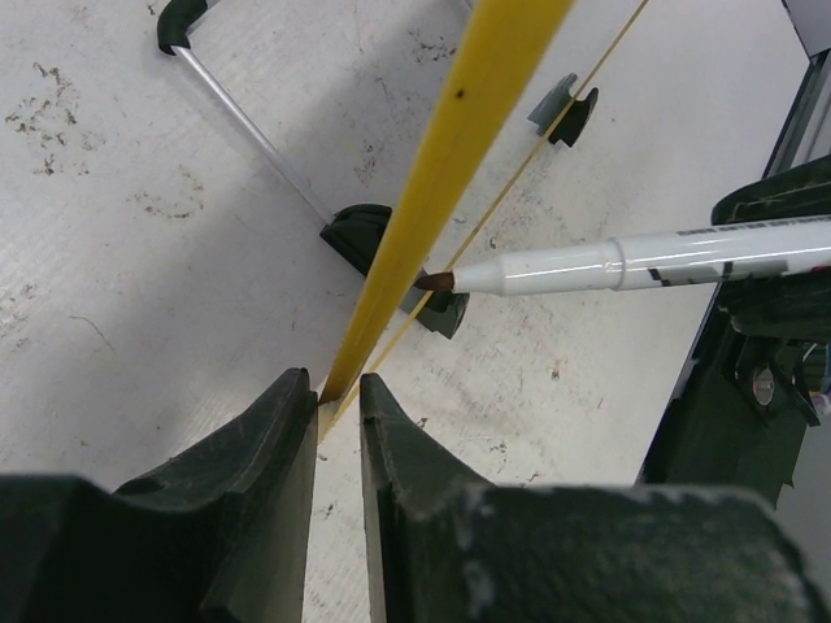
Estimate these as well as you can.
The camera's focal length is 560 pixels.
Question: Relative to the hand, does the marker located at <779, 247> fall on the left or right?
1: right
2: left
Answer: 1

